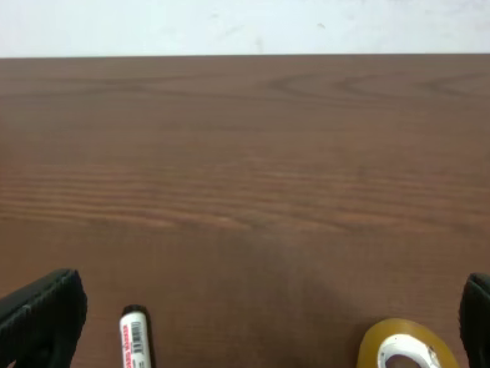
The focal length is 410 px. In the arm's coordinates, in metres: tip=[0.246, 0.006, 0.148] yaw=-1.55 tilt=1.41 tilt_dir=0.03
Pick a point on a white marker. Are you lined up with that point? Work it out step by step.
White marker: pixel (134, 323)
Spot straight below the gripper: below the picture
Gap right in the picture ≈ -0.089 m
Gap up in the picture ≈ 0.084 m
Picture right, in the arm's axes = (cos(yaw), sin(yaw)) = (cos(-1.55), sin(-1.55)) = (0.021, -1.000)
Picture up, in the arm's axes = (-sin(yaw), cos(yaw)) = (1.000, 0.021)
Move = gap right * picture right + gap up * picture up = -0.089 * (0.021, -1.000) + 0.084 * (1.000, 0.021) = (0.082, 0.091) m
Target = tip + move = (0.246, 0.006) + (0.082, 0.091) = (0.328, 0.097) m
Distance to move = sqrt(0.082^2 + 0.091^2) = 0.122 m
Lined up (within 0.02 m)? 0.122 >= 0.02, so no
